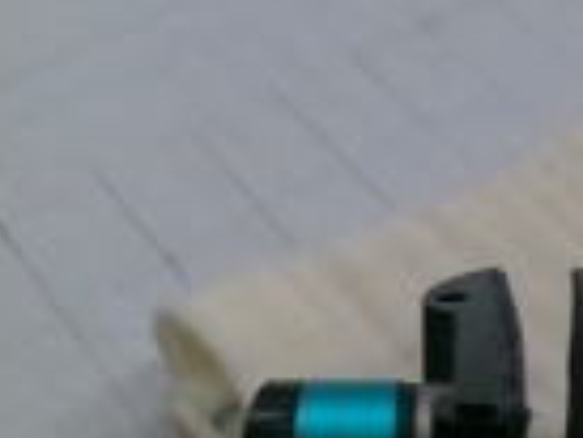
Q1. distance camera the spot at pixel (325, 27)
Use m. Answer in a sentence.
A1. In camera coordinates, the spot at pixel (325, 27) has a depth of 0.206 m.

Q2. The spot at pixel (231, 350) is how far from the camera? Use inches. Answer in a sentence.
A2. Along the camera's viewing axis, the spot at pixel (231, 350) is 5.1 in out.

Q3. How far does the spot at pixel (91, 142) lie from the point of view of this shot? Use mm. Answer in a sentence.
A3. From the viewpoint of this photo, the spot at pixel (91, 142) is 183 mm away.

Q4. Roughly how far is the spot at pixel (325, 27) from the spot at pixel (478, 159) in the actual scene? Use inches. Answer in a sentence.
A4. In the real scene, the spot at pixel (325, 27) and the spot at pixel (478, 159) are separated by 1.9 in, point to point.

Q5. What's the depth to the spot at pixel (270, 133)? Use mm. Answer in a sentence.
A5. Measured from the camera, the spot at pixel (270, 133) is 185 mm away.

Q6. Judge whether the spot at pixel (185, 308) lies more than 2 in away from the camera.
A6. Yep

